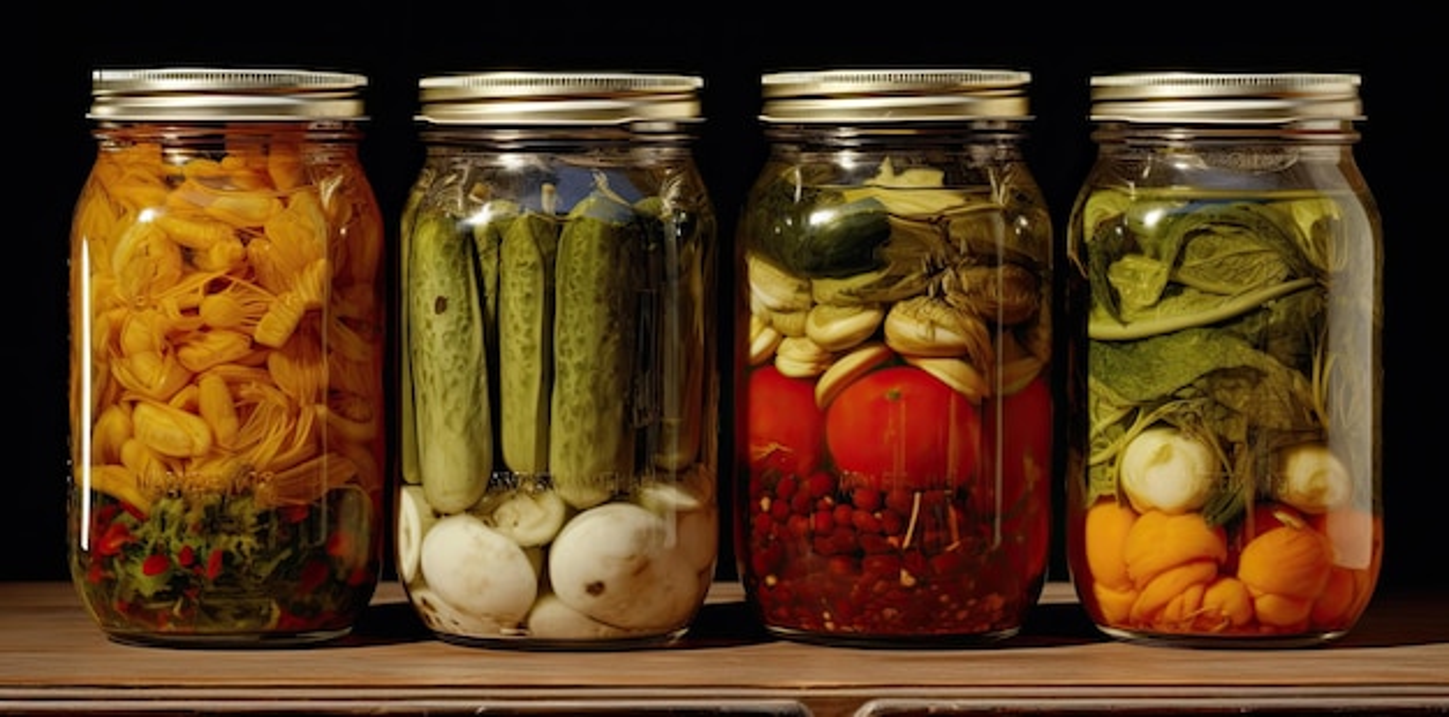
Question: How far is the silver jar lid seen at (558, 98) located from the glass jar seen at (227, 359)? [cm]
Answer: 12.8 centimetres.

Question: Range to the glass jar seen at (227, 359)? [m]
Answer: 1.159 metres.

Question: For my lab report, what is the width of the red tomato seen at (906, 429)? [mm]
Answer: 48 millimetres.

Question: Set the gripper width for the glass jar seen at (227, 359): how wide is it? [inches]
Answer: 3.7 inches.

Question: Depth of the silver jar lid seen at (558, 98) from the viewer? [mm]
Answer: 1166 millimetres.

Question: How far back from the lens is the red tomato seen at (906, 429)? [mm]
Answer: 1163 millimetres.

